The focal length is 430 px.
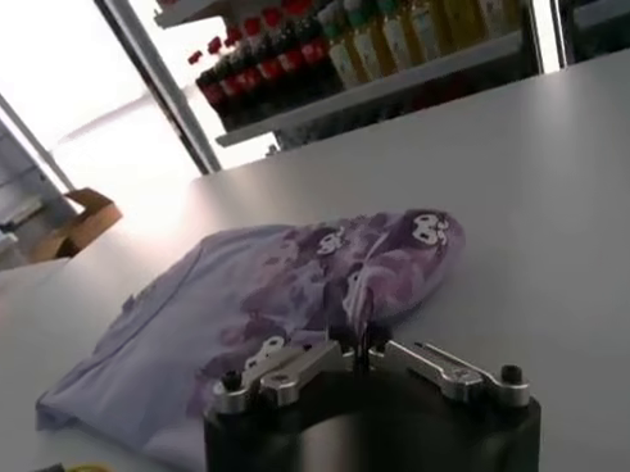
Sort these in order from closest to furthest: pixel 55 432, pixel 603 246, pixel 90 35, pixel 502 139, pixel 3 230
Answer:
pixel 603 246
pixel 55 432
pixel 502 139
pixel 90 35
pixel 3 230

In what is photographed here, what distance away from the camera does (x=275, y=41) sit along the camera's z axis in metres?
1.10

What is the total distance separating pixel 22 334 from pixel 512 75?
1172mm

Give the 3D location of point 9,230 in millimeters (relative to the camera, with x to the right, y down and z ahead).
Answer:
(-1866, -35, 2744)

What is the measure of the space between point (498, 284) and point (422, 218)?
58mm

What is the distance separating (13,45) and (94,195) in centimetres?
85.9

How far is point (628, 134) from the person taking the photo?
28.9 cm

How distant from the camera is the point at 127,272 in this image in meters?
0.52

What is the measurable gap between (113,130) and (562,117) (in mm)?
2512

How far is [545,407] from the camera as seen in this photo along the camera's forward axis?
167 mm

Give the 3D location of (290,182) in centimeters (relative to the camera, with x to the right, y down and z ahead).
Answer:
(-2.8, -6.4, 51.6)

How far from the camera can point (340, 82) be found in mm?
1110

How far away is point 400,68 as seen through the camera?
39.84 inches

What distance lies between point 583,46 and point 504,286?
1021mm

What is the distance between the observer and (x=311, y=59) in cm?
109.0

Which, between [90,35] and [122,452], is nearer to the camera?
[122,452]

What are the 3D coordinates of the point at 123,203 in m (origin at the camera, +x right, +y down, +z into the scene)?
(-1.200, -0.206, 2.782)

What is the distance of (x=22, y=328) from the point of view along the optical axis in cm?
52.8

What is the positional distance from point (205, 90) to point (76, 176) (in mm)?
1919

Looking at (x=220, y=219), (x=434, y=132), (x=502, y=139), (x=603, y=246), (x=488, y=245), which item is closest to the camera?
(x=603, y=246)

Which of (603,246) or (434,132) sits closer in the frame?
(603,246)

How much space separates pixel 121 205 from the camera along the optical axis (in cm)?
280.7

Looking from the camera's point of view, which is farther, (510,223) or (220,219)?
(220,219)
